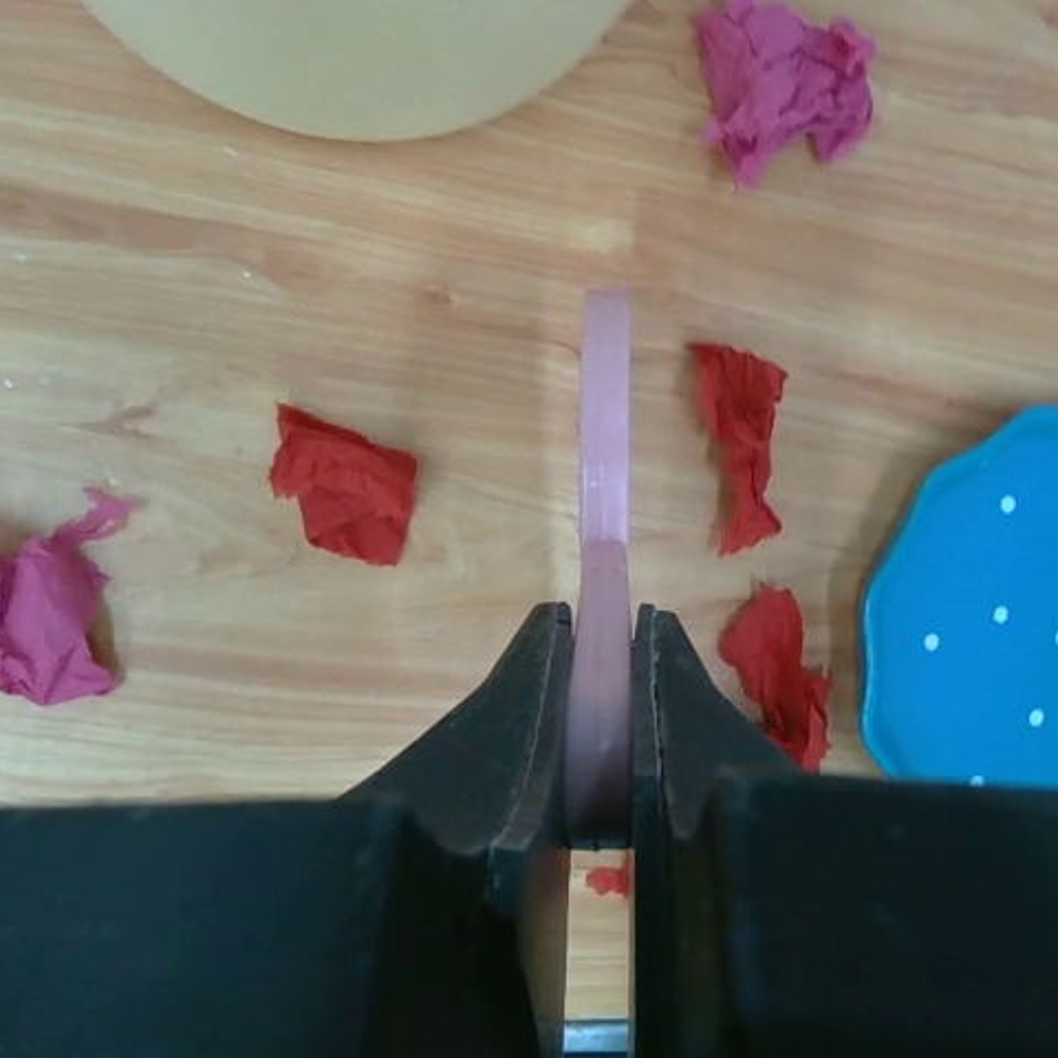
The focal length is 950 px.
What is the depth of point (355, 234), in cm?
32.2
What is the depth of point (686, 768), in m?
0.09
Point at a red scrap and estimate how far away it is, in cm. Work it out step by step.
Position in the image: (344, 474)
Opposite edges: (274, 465), (410, 518)
Apparent size = sqrt((410 - 274)^2 + (518 - 465)^2) = 146 px
Real size ≈ 4.4 cm
Depth = focal length * real size / apparent size = 950 * 4.4 / 146 = 28.6 cm
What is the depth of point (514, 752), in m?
0.09
